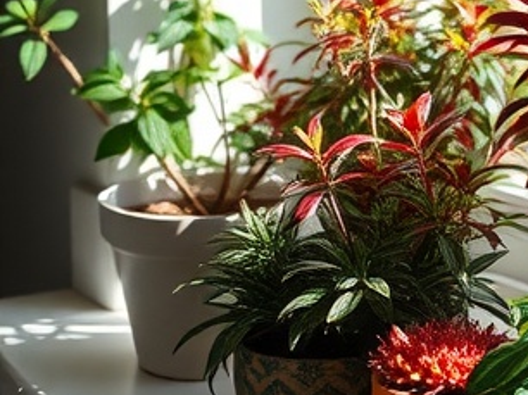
the camera and the white ceramic pot located at 159,275 more than 5 m apart?
no

Can you tell how far the red flowering plant located at 406,121 is from the camera? (in m) Roughly is fine.
1.8

How far does the camera sit from pixel 142,43? (in m) Roughly is fine.
2.3

The red flowering plant located at 406,121 to the white ceramic pot located at 159,275, how far? (in m) Roughly is fine.
0.3

How far into the scene is pixel 221,19, counting from the camera? (in m) Roughly is fine.
2.3

Compute the norm of the vector from pixel 221,19 to pixel 347,259. (in m) Roughly is fine.
0.5

i need the depth for pixel 30,209
(in m) Roughly is fine.
2.5

